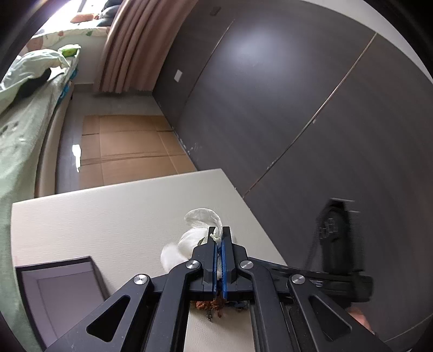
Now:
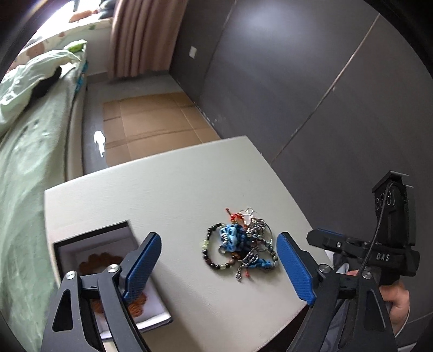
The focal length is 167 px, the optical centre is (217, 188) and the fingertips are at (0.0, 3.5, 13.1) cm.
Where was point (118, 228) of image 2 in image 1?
[79, 262]
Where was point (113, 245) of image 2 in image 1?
[75, 277]
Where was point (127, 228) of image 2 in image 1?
[88, 263]
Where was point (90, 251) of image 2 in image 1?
[52, 280]
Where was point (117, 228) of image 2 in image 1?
[78, 263]
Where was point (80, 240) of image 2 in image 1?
[42, 269]
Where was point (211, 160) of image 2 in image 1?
[183, 193]
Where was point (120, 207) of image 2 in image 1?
[84, 237]
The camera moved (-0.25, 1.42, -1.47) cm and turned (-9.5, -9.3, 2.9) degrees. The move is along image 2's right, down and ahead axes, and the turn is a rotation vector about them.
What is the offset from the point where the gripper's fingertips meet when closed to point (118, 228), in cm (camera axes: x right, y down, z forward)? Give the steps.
In image 1: (79, 262)
Lens distortion: too large to triangulate
Estimated depth ≈ 14.8 cm
Right of the camera ≈ -10.3 cm
Down from the camera ≈ 4.2 cm
From the fingertips = (right, down, depth) - fingertips = (-10.3, 4.2, 14.8) - (0.0, 3.5, 13.1) = (-10.3, 0.7, 1.7) cm
Between the fingers? no
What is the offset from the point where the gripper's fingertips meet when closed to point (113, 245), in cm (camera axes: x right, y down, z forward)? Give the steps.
In image 1: (75, 277)
Lens distortion: too large to triangulate
Estimated depth ≈ 16.3 cm
Right of the camera ≈ -12.4 cm
Down from the camera ≈ 6.8 cm
From the fingertips = (right, down, depth) - fingertips = (-12.4, 6.8, 16.3) - (0.0, 3.5, 13.1) = (-12.4, 3.3, 3.2) cm
Between the fingers? no
